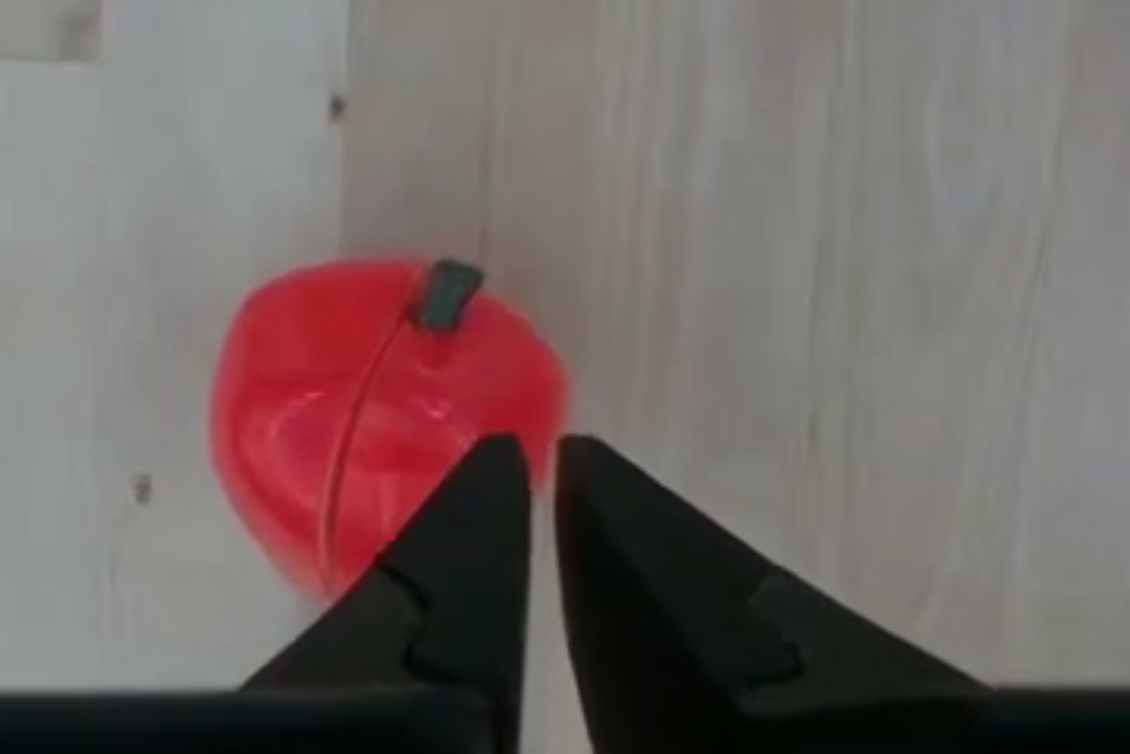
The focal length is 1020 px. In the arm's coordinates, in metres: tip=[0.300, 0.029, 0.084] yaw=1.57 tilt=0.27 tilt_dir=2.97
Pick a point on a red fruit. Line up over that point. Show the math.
Red fruit: pixel (371, 378)
Where the gripper would land: (505, 404)
Offset right in the picture ≈ -0.021 m
Offset up in the picture ≈ 0.005 m
Picture right, in the arm's axes = (cos(yaw), sin(yaw)) = (cos(1.57), sin(1.57)) = (0.001, 1.000)
Picture up, in the arm's axes = (-sin(yaw), cos(yaw)) = (-1.000, 0.001)
Move = offset right × picture right + offset up × picture up = -0.021 × (0.001, 1.000) + 0.005 × (-1.000, 0.001) = (-0.005, -0.021) m
New position = tip + move = (0.300, 0.029) + (-0.005, -0.021) = (0.295, 0.008) m
Distance to move = √((-0.005)² + (-0.021)²) = 0.022 m
Lined up before moving (within 0.02 m)? 0.022 ≥ 0.02, so no
